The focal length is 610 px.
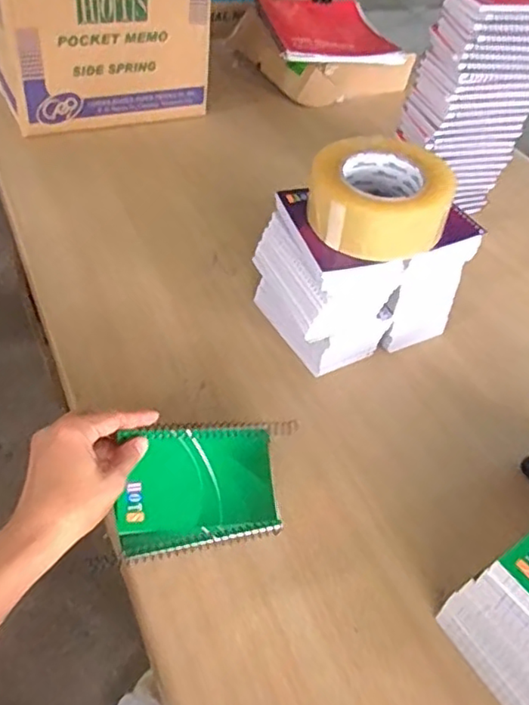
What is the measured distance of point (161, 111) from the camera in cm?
101.1

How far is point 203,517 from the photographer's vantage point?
494 mm

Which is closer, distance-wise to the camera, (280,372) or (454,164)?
(280,372)

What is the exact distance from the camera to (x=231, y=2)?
1458 mm

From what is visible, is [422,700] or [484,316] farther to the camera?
[484,316]

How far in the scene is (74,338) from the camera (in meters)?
0.648

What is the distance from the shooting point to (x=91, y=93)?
929 millimetres

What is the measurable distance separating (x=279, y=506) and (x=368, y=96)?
37.56 inches

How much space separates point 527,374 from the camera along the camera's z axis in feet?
2.278

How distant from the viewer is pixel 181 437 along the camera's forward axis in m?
0.507

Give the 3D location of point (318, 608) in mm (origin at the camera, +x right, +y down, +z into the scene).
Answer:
(42, 200, 478)

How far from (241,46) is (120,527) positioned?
3.673 ft

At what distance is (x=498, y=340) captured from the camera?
0.734 metres

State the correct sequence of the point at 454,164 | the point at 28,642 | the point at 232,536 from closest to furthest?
the point at 232,536
the point at 454,164
the point at 28,642

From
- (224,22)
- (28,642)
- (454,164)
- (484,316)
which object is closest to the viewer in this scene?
(484,316)

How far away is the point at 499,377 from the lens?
2.245 feet

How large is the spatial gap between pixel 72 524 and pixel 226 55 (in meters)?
1.112

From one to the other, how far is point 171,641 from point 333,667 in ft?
0.392

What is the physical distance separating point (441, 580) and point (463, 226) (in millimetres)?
332

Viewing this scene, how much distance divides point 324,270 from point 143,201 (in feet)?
1.270

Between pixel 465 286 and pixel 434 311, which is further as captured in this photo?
pixel 465 286

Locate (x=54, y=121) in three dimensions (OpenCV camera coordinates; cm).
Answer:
(-33.1, -36.3, 93.7)

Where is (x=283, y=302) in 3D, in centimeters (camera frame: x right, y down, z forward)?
(2.0, -5.4, 64.9)
